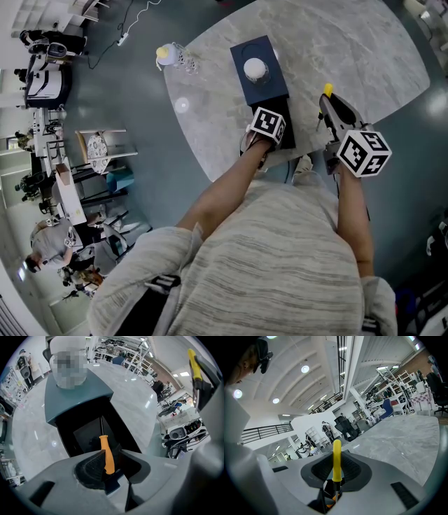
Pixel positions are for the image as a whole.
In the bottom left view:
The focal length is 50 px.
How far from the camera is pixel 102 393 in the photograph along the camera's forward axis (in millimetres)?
111

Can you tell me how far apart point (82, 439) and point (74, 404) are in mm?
103

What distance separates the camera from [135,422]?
20.6 cm

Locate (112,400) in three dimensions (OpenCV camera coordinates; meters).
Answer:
(0.001, -0.096, 0.207)

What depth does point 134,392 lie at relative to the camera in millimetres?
285

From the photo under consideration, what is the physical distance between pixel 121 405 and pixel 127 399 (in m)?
0.061

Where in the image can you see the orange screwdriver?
(107,451)

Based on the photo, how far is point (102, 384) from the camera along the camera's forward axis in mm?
121

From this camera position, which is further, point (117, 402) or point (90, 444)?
point (117, 402)

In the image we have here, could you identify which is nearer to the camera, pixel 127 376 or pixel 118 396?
pixel 118 396

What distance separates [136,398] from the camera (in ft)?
0.890

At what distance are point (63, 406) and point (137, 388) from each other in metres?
0.446

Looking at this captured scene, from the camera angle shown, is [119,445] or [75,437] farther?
[119,445]

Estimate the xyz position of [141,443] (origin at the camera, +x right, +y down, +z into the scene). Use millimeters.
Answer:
(113, 74, 183)

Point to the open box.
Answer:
(63, 411)

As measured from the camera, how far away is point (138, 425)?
0.206 metres

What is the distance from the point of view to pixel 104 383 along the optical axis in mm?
127

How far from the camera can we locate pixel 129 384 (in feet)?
1.018

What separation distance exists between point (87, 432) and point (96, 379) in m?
0.159
